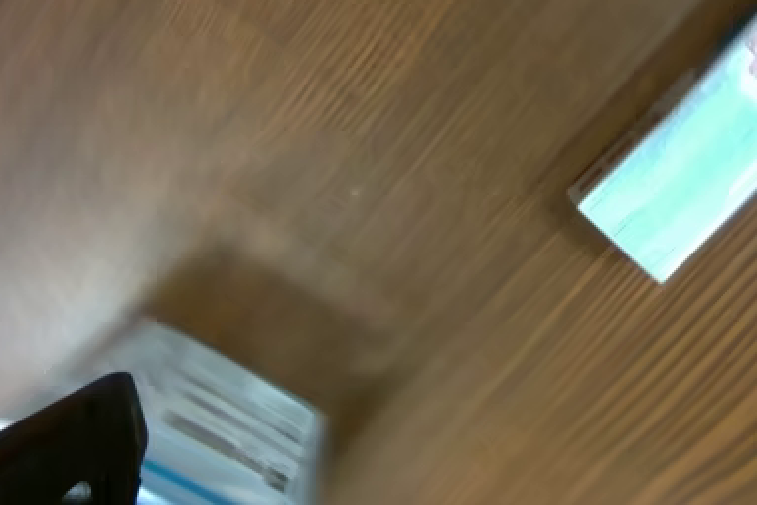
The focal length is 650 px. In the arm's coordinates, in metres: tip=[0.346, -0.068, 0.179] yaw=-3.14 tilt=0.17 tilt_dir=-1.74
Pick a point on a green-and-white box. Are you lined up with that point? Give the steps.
Green-and-white box: at (724, 132)
Going straight down, the gripper lands at: (458, 136)
Error right in the picture ≈ 0.104 m
Error up in the picture ≈ 0.008 m
Picture right, in the arm's axes = (cos(yaw), sin(yaw)) = (cos(-3.14), sin(-3.14)) = (-1.000, -0.002)
Picture up, in the arm's axes = (-sin(yaw), cos(yaw)) = (0.002, -1.000)
Move = error right × picture right + error up × picture up = 0.104 × (-1.000, -0.002) + 0.008 × (0.002, -1.000) = (-0.104, -0.008) m
Goal = tip + move = (0.346, -0.068) + (-0.104, -0.008) = (0.242, -0.076) m
Length of the move = √((-0.104)² + (-0.008)²) = 0.104 m
Lined up (within 0.02 m)? 0.104 ≥ 0.02, so no
